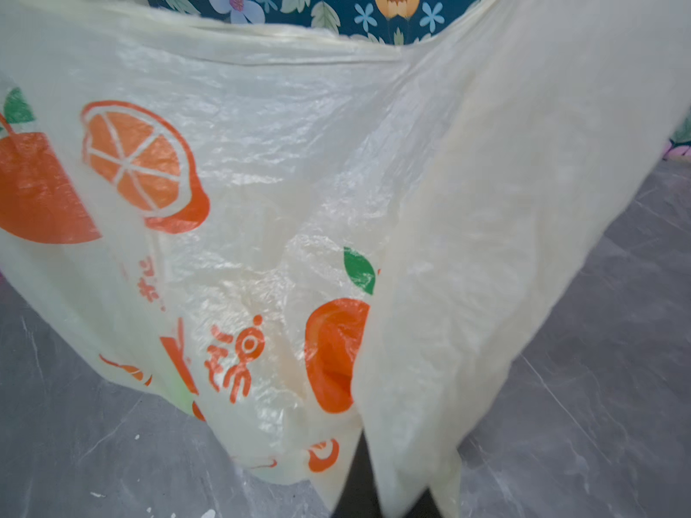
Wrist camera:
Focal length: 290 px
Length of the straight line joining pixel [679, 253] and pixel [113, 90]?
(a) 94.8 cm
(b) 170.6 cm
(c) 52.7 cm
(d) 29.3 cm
(c) 52.7 cm
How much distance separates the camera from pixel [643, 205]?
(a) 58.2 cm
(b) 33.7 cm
(b) 33.7 cm
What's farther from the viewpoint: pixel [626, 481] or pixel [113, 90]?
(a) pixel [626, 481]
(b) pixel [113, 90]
(a) pixel [626, 481]
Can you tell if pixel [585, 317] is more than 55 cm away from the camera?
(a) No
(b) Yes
(a) No
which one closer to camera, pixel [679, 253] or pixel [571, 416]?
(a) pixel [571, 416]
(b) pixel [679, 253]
(a) pixel [571, 416]
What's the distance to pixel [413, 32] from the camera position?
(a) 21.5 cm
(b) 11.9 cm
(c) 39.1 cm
(c) 39.1 cm
